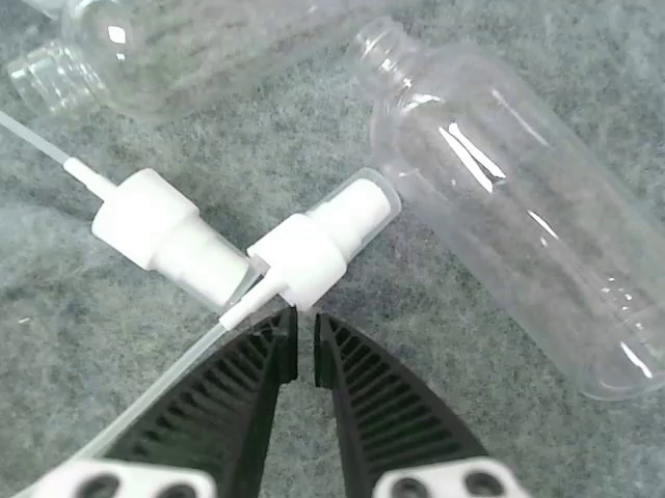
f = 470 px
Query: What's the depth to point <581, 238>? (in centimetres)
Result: Looks like 15.0 centimetres.
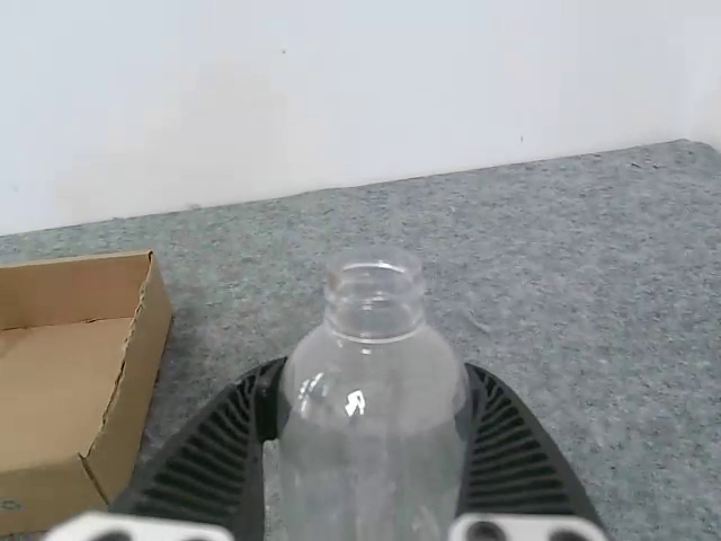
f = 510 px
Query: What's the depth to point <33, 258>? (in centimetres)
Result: Looks like 42.7 centimetres.
